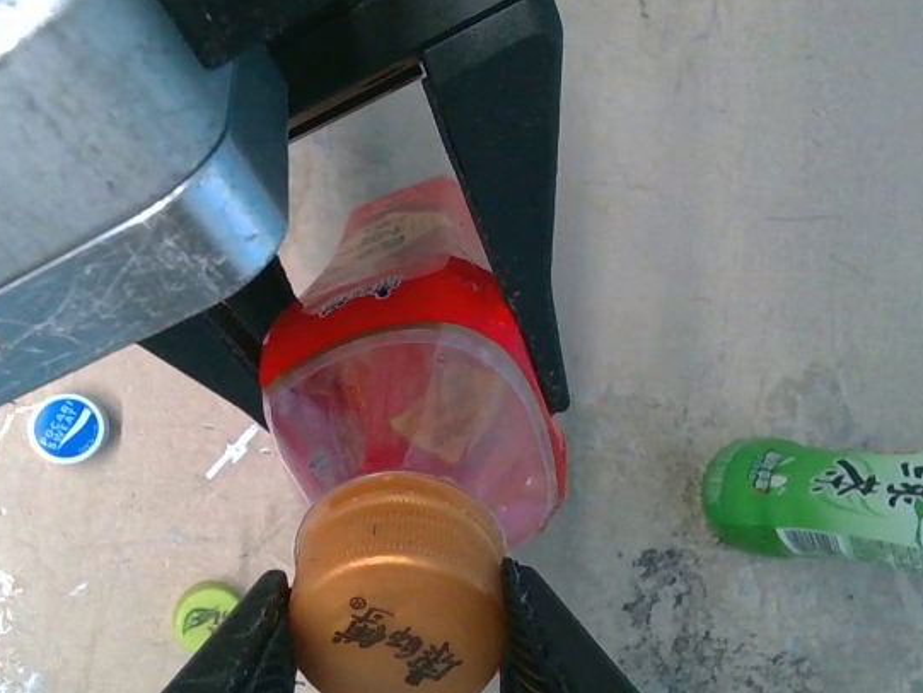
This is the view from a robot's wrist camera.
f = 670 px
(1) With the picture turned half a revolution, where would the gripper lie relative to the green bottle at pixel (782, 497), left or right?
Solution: right
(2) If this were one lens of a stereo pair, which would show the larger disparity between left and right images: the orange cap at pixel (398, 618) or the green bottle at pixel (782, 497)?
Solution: the orange cap
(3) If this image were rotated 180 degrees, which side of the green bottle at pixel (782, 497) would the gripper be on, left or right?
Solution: right
